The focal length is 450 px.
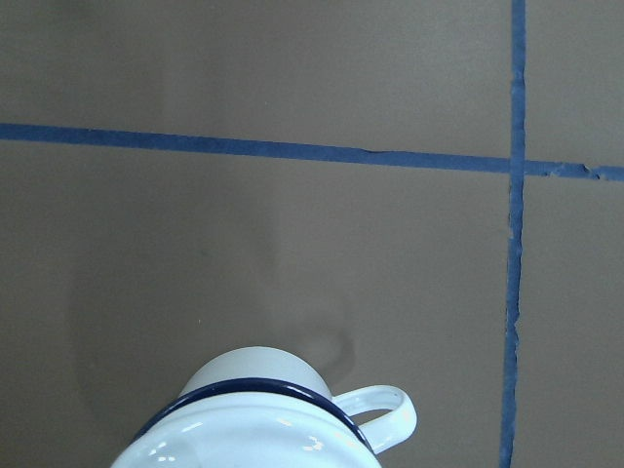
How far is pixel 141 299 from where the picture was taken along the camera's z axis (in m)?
0.274

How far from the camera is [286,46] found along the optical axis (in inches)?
11.29

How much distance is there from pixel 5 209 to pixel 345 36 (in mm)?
234

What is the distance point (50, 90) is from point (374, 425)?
0.871 ft

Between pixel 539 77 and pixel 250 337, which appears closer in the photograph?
pixel 250 337

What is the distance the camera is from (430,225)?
29.2 centimetres

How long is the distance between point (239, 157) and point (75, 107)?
0.102 metres

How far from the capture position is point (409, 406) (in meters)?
0.224

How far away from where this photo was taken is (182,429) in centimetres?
16.6

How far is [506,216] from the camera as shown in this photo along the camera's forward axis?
0.296 meters

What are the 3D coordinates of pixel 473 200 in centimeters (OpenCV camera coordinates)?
(10.5, -2.3, 29.5)

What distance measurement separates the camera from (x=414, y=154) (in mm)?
292

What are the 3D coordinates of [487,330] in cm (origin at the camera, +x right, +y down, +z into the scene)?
(11.4, 6.1, 29.3)

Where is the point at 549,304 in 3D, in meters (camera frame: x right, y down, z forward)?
(0.156, 0.045, 0.297)

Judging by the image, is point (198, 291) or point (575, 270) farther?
point (575, 270)

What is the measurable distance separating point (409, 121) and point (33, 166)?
0.233 meters

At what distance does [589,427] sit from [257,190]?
0.876 ft

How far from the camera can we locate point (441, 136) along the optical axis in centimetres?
29.4

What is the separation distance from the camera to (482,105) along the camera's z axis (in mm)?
297

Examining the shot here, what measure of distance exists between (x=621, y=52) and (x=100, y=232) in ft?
1.189
